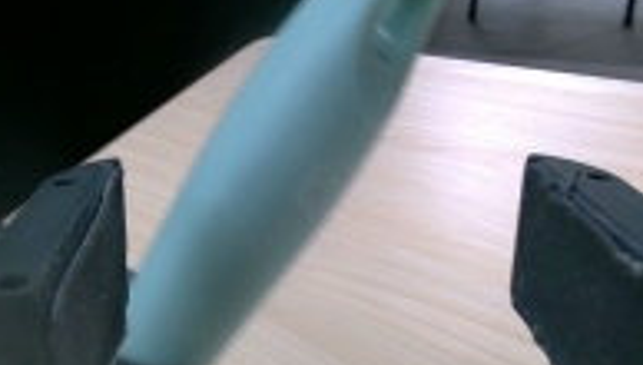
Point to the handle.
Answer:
[286,150]

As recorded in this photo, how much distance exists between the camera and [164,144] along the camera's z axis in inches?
23.45

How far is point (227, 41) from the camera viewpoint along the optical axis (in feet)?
5.86

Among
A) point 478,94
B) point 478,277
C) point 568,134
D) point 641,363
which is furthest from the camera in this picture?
point 478,94

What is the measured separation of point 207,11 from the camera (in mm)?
1766

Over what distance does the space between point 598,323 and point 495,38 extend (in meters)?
1.92

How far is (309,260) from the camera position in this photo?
43.0 centimetres

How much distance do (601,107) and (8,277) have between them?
47.0cm

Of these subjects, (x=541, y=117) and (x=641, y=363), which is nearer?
(x=641, y=363)

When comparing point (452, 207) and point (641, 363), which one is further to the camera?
point (452, 207)

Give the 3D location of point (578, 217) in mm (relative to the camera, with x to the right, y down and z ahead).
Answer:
(29, 4, 85)

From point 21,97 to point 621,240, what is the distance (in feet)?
5.01

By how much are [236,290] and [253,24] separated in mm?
1638

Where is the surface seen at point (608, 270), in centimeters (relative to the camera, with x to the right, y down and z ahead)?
(3.0, 0.9, 8.0)

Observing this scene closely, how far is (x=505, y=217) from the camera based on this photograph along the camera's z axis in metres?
0.42

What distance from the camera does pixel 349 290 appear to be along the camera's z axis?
15.80 inches

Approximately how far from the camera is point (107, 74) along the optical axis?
159.5 centimetres

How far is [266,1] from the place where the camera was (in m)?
1.67
